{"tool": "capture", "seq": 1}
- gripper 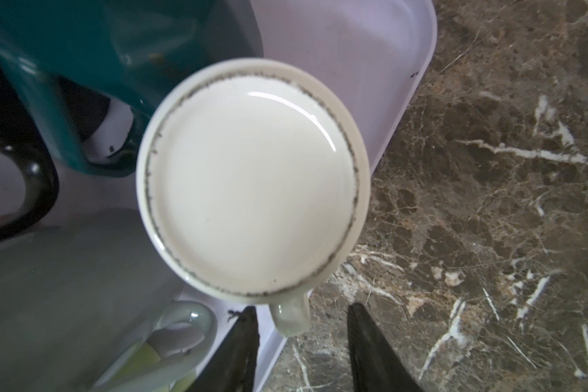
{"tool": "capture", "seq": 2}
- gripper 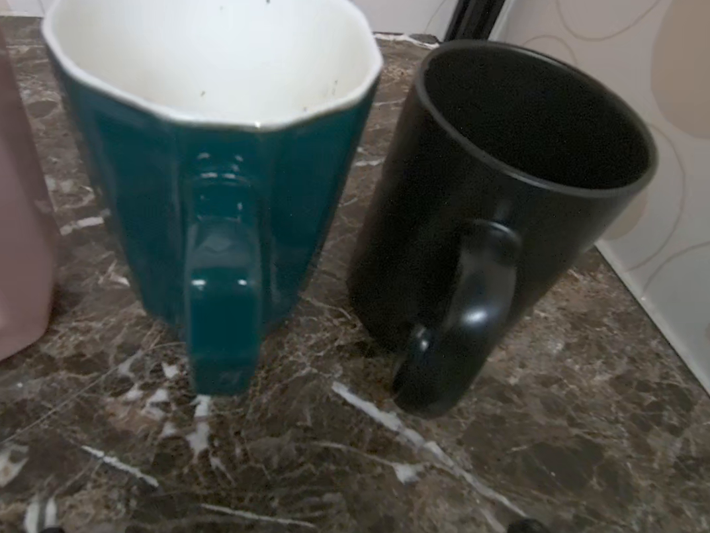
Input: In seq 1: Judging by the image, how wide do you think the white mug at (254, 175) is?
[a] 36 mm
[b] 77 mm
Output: b
